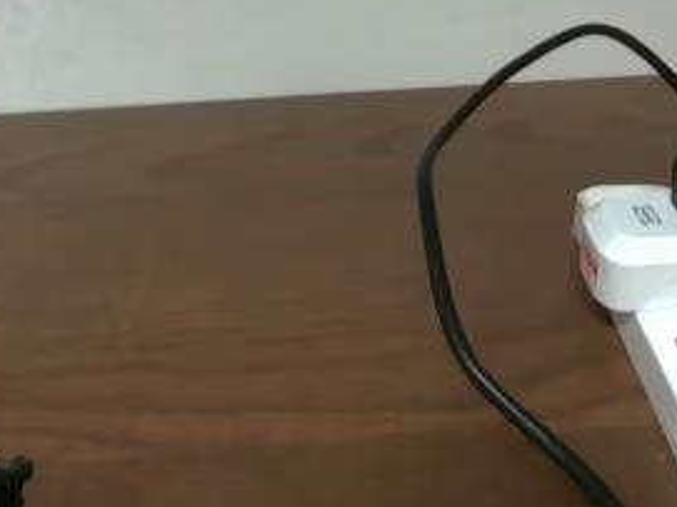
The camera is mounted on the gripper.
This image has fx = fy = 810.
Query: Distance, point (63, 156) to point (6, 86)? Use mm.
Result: 100mm.
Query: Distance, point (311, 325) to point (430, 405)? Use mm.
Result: 78mm.
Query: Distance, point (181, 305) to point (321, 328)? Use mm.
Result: 74mm.
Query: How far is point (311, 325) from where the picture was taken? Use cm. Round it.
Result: 39cm.
